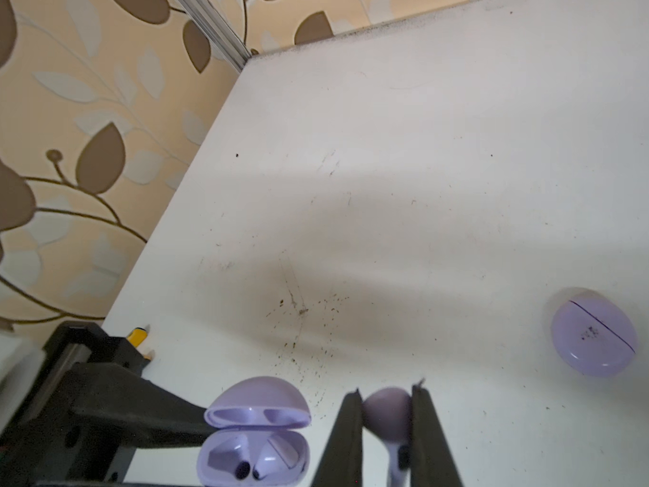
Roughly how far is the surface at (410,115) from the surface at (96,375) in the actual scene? It comes to 14.4 in.
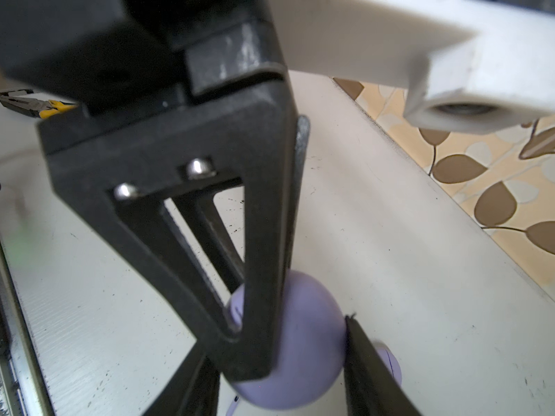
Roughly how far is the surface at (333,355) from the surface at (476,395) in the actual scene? It comes to 16.7 in.
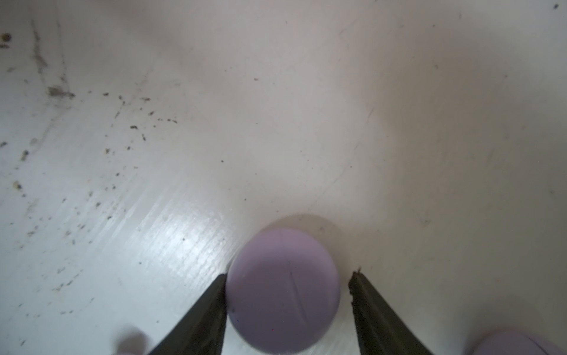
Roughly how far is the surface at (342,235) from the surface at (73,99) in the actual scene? It comes to 5.6 in.
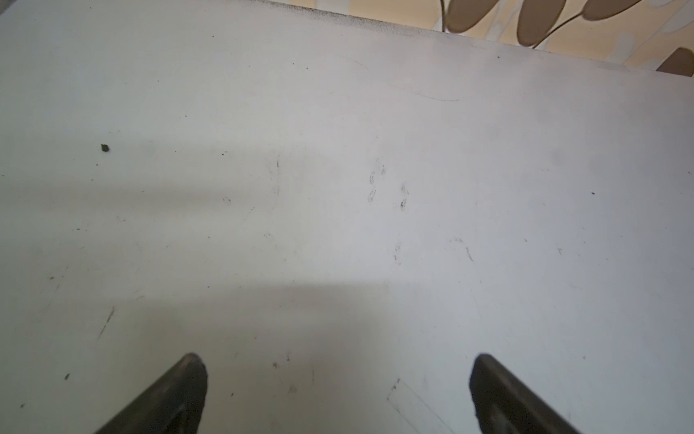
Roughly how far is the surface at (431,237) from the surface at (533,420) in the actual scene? It comes to 5.2 in.
